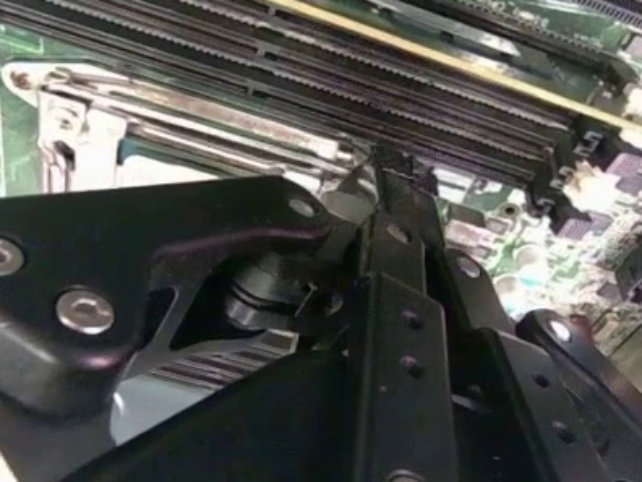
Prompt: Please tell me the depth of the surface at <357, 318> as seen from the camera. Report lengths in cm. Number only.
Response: 9.1

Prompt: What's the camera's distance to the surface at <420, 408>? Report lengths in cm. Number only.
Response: 7.5

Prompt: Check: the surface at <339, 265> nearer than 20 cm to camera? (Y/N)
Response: Y

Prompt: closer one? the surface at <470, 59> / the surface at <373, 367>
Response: surface at <373, 367>

